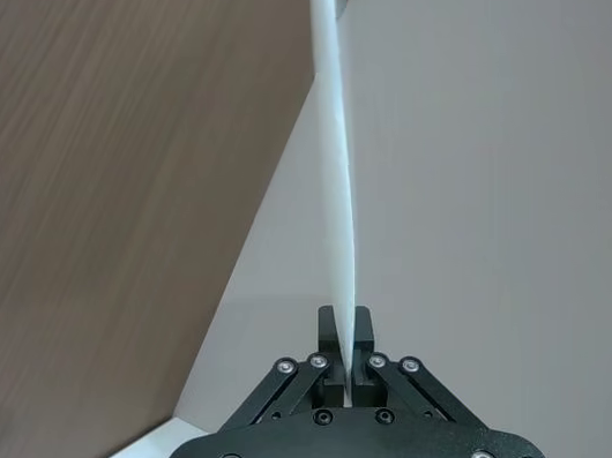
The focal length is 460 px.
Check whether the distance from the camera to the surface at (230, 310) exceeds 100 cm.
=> nope
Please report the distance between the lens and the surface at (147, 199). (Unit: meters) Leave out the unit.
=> 0.417
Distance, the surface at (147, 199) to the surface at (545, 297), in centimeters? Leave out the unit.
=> 48.1
